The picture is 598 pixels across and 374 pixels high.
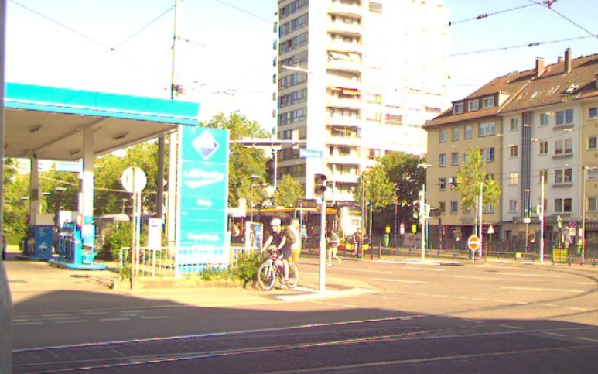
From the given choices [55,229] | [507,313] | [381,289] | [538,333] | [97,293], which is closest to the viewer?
[538,333]

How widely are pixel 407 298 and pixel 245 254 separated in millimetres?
5355

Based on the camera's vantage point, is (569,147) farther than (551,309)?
Yes

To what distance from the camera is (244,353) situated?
8.13 meters

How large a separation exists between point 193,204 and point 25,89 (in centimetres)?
625

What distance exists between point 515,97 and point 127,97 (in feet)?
209

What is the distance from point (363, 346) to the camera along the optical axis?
8.65m

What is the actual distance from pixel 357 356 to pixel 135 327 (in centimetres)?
369

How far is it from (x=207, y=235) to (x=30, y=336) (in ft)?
35.2

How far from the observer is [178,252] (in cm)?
1960

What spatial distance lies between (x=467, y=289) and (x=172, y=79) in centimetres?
1844

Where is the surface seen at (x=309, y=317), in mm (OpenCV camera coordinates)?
(157, 1945, 11766)

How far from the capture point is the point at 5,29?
5.60 ft

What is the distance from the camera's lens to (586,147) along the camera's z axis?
71.8 meters

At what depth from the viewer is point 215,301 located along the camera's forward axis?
596 inches

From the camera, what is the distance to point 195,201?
19873 mm

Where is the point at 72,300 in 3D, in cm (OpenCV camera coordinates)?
(-447, 215, 1494)

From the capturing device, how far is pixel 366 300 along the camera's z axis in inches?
589

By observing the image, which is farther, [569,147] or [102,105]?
[569,147]

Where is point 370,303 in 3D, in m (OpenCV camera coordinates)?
(1.37, 2.14, 14.47)

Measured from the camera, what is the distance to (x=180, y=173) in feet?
64.7

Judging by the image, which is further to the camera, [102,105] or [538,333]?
[102,105]

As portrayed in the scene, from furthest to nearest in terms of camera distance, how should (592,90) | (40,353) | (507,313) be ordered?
(592,90) → (507,313) → (40,353)
